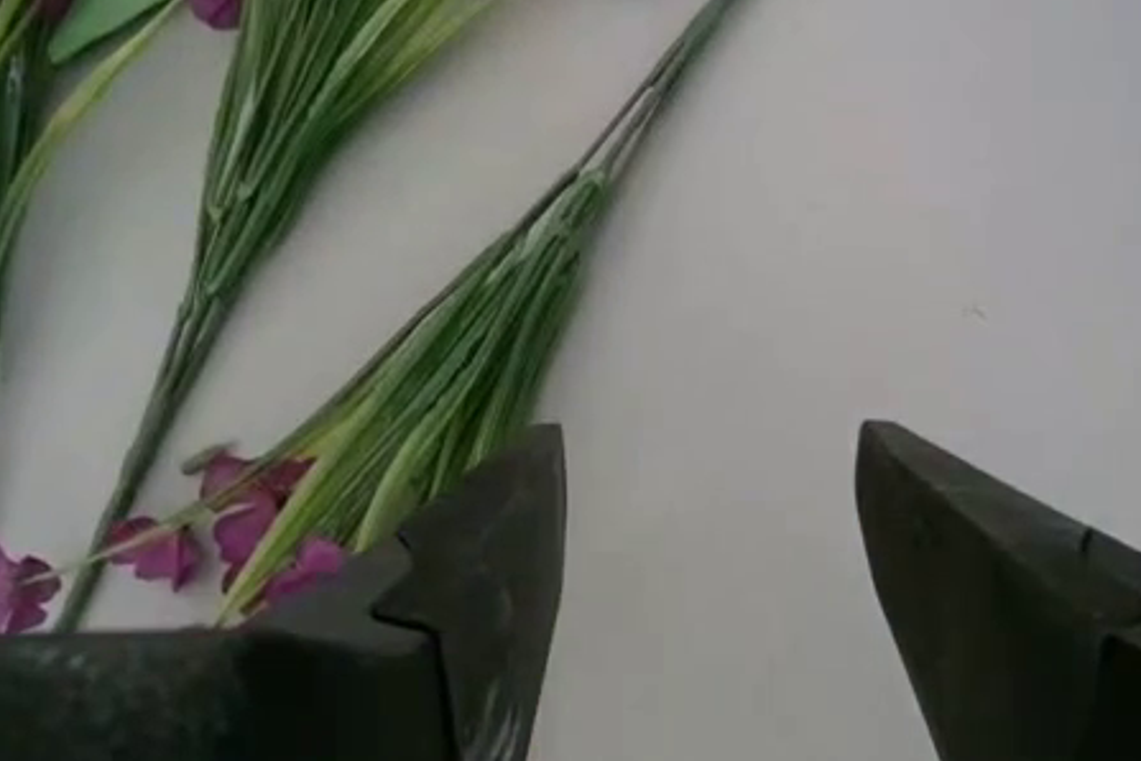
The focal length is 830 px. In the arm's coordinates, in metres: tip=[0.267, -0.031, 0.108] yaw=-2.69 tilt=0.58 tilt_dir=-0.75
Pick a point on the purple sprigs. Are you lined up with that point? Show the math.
Purple sprigs: pixel (450, 379)
Where the gripper would land: (770, 465)
Error right in the picture ~ -0.080 m
Error up in the picture ~ 0.021 m
Picture right, in the arm's axes = (cos(yaw), sin(yaw)) = (cos(-2.69), sin(-2.69)) = (-0.900, -0.436)
Picture up, in the arm's axes = (-sin(yaw), cos(yaw)) = (0.436, -0.900)
Move = error right * picture right + error up * picture up = -0.080 * (-0.900, -0.436) + 0.021 * (0.436, -0.900) = (0.081, 0.016) m
Target = tip + move = (0.267, -0.031) + (0.081, 0.016) = (0.348, -0.015) m
Distance to move = sqrt(0.081**2 + 0.016**2) = 0.083 m
Lined up (within 0.02 m)? 0.083 >= 0.02, so no
